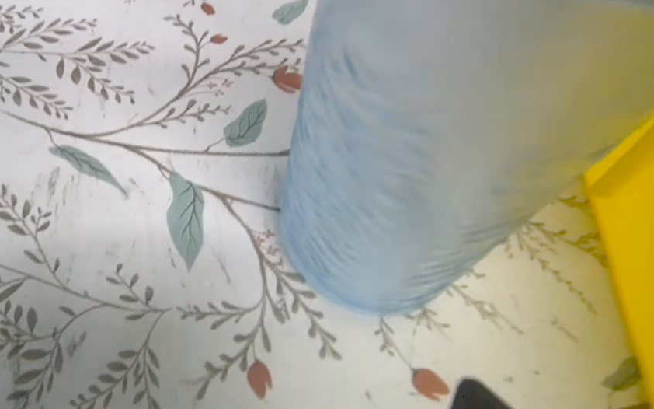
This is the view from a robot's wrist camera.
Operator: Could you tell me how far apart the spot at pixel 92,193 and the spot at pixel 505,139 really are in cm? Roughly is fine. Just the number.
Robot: 15
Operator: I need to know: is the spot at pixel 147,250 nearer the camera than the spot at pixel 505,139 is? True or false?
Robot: false
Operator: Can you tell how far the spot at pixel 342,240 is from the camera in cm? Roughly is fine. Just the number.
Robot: 17
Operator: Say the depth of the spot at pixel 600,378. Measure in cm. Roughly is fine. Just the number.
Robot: 22
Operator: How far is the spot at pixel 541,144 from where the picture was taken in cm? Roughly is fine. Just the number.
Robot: 12
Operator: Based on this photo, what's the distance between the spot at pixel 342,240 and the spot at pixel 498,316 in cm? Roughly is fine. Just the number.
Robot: 8
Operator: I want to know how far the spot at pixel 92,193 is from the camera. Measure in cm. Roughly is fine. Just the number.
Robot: 20
